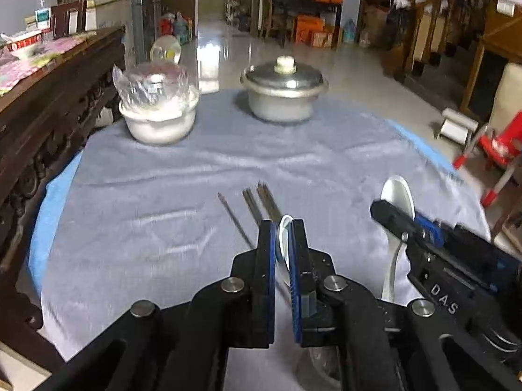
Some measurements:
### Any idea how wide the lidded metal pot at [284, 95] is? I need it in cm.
It measures about 19.4 centimeters.

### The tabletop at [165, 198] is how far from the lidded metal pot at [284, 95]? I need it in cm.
The distance is about 33.4 centimeters.

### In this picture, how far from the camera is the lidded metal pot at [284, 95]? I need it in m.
I'd estimate 0.622 meters.

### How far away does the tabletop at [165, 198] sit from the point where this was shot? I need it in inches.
Approximately 17.7 inches.

